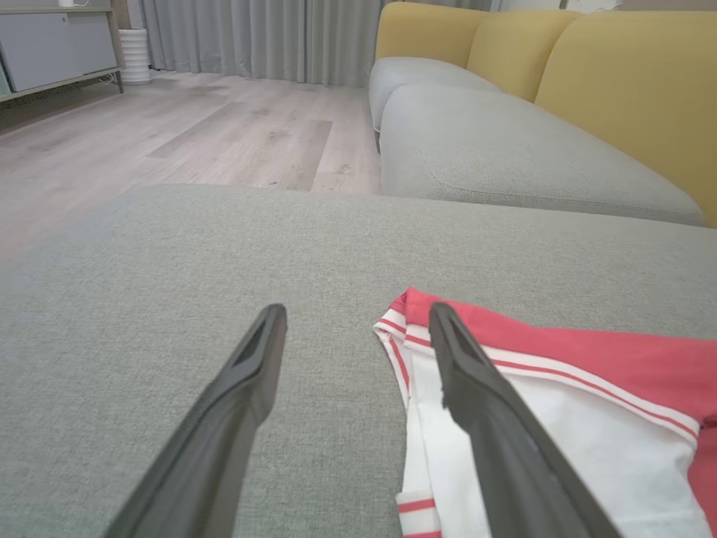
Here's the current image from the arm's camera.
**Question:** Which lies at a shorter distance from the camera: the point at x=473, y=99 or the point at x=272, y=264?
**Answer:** the point at x=272, y=264

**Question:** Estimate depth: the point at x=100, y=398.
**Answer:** 200 mm

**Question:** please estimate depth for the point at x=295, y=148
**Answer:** 1797 mm

